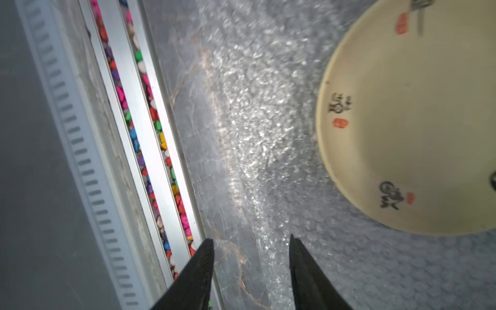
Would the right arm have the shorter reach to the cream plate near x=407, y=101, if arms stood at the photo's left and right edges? Yes
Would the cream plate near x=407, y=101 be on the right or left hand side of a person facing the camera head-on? Left
